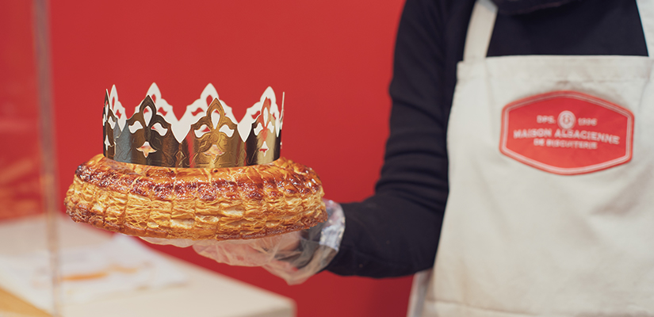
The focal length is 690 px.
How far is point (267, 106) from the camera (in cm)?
66.9
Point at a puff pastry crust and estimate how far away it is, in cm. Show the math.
Position in the image: (195, 199)
Edge pixels: (66, 196), (323, 204)
Apparent size = √((323 - 66)² + (204 - 196)²) = 257 px
True size ≈ 24.0 cm
Depth = focal length × true size / apparent size = 690 × 24.0 / 257 = 64.4 cm
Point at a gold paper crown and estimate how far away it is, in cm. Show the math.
Position in the image: (193, 131)
Edge pixels: (104, 131), (280, 133)
Apparent size = √((280 - 104)² + (133 - 131)²) = 176 px
True size ≈ 16.3 cm
Depth = focal length × true size / apparent size = 690 × 16.3 / 176 = 63.9 cm
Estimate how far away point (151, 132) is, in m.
0.630
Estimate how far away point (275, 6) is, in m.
0.890
